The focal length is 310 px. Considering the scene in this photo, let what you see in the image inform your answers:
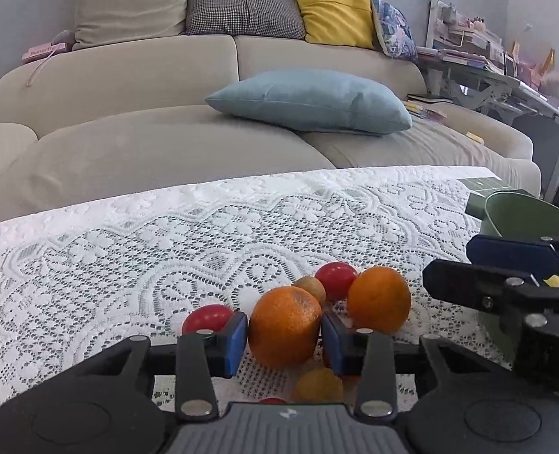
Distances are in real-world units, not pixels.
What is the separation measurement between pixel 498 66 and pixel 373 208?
6.159 feet

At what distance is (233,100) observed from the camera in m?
0.617

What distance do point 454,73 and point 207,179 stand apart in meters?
1.525

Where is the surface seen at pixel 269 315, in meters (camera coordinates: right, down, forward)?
(-0.005, 0.042, 0.140)

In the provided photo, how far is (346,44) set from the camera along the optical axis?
1157 millimetres

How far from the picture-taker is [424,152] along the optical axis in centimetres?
64.1

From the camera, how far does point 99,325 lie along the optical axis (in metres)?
0.179

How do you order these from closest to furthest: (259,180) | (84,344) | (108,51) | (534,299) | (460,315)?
(534,299) < (84,344) < (460,315) < (259,180) < (108,51)

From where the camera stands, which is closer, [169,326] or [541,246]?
[541,246]

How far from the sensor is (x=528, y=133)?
66.03 inches

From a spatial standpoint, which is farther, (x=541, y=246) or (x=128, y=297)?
(x=128, y=297)

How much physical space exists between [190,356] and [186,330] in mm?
84

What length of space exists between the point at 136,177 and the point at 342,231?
29.5 cm

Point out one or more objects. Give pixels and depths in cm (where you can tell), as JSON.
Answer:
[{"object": "lace tablecloth", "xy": [80, 268]}, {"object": "beige sofa", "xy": [142, 148], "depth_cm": 49.2}, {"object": "blue cushion", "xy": [310, 101], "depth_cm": 61.1}]

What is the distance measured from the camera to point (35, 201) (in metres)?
0.349

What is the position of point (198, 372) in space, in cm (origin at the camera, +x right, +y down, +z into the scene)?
(-2.2, 3.9, 7.5)

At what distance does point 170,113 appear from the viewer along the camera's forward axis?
717 millimetres

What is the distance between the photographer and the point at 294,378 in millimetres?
159
